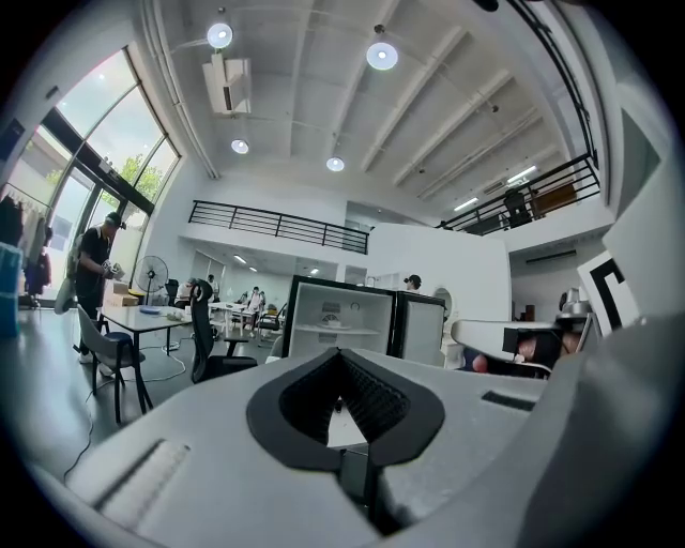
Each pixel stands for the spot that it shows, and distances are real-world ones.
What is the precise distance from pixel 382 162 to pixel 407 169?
2.847 feet

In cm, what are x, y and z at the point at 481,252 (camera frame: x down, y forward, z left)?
(-28.6, 186.4, -196.2)

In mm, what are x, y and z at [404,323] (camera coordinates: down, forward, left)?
(195, 572, -233)

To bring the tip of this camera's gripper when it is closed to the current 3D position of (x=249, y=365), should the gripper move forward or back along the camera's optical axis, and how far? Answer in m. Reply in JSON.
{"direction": "forward", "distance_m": 0.794}

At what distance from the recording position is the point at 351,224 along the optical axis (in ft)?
18.305

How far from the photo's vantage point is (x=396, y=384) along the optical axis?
0.062m

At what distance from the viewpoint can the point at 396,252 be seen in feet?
11.912

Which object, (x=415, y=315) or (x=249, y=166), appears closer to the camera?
(x=415, y=315)

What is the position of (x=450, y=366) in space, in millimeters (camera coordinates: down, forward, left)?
(1293, 1782, -1472)

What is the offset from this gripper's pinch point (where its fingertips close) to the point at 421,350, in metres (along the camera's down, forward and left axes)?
(0.290, 0.515, -0.337)

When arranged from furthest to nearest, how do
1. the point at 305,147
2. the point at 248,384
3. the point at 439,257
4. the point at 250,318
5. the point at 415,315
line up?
the point at 305,147 > the point at 250,318 > the point at 439,257 > the point at 415,315 > the point at 248,384

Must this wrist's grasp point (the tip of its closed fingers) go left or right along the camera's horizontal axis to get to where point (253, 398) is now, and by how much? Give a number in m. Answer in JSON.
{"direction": "left", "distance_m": 0.043}

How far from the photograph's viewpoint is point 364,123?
348.9cm

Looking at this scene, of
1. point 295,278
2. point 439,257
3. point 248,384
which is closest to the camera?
point 248,384

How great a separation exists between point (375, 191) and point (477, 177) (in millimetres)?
3959

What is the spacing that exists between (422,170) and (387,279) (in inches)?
164.01

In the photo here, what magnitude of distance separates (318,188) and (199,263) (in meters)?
4.720

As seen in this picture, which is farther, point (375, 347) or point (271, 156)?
point (271, 156)

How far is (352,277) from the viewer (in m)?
5.474

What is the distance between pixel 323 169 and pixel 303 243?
2.765 meters

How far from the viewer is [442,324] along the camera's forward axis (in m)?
0.751

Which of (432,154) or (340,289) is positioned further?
(432,154)

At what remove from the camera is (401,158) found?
4.478m

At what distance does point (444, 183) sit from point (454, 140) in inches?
67.79

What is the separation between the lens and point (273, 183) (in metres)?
4.540

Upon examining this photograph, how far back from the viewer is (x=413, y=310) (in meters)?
0.607

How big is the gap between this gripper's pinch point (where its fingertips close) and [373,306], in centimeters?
63.9
